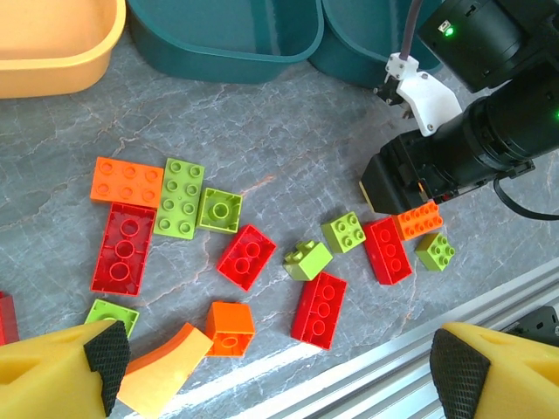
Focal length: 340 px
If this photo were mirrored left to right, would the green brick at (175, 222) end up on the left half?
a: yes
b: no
b

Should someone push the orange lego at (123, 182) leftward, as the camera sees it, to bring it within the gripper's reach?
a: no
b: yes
a

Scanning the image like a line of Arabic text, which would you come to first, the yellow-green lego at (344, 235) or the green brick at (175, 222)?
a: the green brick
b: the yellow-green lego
b

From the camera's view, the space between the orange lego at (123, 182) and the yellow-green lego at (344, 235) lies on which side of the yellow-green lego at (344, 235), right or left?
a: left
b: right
a

